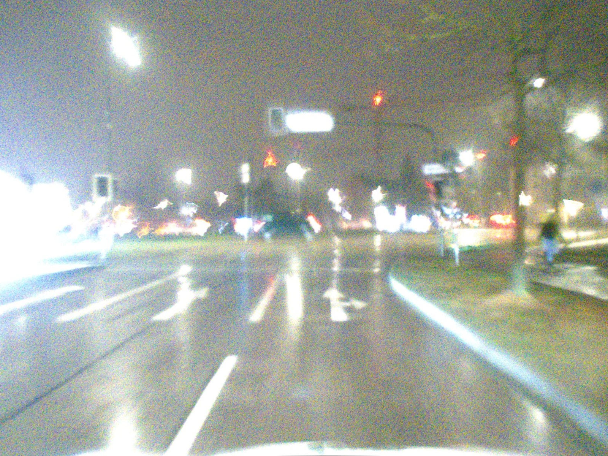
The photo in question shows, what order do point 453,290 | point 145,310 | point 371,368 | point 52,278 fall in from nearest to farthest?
1. point 371,368
2. point 145,310
3. point 453,290
4. point 52,278

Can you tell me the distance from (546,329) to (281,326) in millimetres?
3756

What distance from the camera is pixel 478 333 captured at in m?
7.98

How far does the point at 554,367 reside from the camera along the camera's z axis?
601 centimetres

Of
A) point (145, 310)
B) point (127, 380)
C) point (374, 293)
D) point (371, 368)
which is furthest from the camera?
point (374, 293)

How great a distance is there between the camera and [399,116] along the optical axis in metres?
25.9

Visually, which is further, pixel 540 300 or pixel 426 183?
pixel 426 183

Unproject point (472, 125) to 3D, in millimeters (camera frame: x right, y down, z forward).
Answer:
(7024, -4086, 25357)

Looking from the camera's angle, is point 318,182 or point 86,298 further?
point 318,182

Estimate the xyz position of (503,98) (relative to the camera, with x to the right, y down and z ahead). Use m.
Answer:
(3.69, -2.29, 11.21)

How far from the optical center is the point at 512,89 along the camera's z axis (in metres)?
10.8

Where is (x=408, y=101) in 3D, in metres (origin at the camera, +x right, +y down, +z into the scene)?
(4.43, -5.11, 25.84)

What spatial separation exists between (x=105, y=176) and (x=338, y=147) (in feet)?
31.1

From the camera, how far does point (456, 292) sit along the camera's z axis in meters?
12.1

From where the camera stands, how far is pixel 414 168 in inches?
1028

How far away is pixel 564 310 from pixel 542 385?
4.27m

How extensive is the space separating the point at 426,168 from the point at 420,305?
1535 centimetres

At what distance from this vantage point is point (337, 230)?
26277 millimetres

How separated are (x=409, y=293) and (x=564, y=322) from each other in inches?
200

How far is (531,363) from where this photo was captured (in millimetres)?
6212

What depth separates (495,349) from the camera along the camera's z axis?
716 cm

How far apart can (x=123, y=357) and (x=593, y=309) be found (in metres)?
6.93

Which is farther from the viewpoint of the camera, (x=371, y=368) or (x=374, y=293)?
(x=374, y=293)
